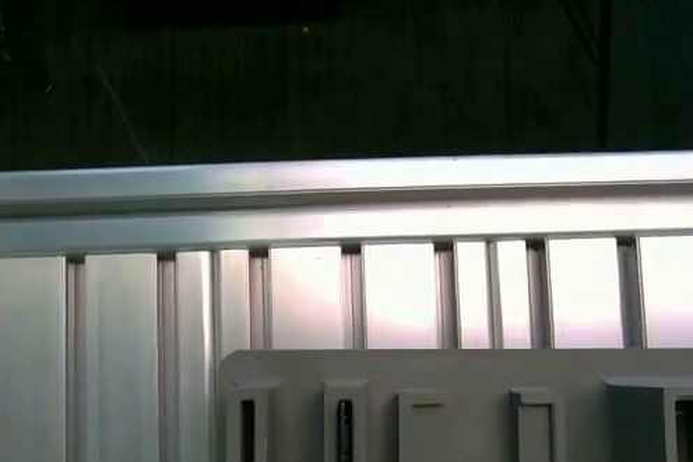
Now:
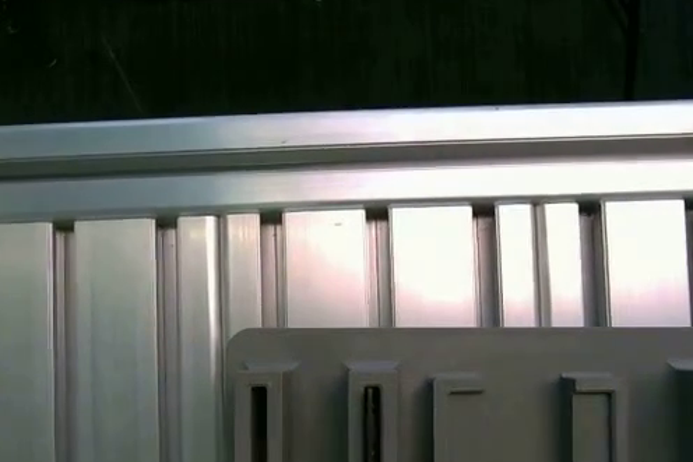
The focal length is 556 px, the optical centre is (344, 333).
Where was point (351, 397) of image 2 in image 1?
[326, 409]
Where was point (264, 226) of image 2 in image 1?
[253, 260]
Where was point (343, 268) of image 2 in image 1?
[321, 297]
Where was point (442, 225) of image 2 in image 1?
[408, 260]
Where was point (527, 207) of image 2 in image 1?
[481, 244]
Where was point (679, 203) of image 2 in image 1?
[612, 240]
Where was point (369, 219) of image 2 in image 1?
[345, 254]
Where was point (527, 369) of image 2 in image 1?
[480, 385]
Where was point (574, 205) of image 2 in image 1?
[522, 242]
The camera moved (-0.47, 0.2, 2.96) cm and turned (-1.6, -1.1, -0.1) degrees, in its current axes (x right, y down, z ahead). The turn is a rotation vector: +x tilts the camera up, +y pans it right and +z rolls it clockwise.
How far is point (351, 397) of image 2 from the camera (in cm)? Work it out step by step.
In image 1: (326, 409)
Lens distortion: small
Corrected for the turn = (326, 409) rotated by (1.6, 1.1, 0.1) degrees = (337, 393)
Disparity in x = 337 - 351 = -14 px
Pixels from centre = 337 - 344 = -7 px
Depth = (focal length * move right - pixels from centre * move ahead) / disparity = (556 * (-0.47) - (-7) * 2.96) / (-14) = (-261.32 - (-20.72)) / (-14) = -240.6 / (-14) = 17.2 cm
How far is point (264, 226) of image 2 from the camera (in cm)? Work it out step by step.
In image 1: (253, 260)
Lens distortion: small
Corrected for the turn = (253, 260) rotated by (1.6, 1.1, 0.1) degrees = (264, 244)
Disparity in y = 244 - 226 = 18 px
Pixels from centre = 244 - 333 = -89 px
Depth = (focal length * move down - pixels from centre * move ahead) / disparity = (556 * 0.2 - (-89) * 2.96) / 18 = (111.2 - (-263.44)) / 18 = 374.64 / 18 = 20.8 cm
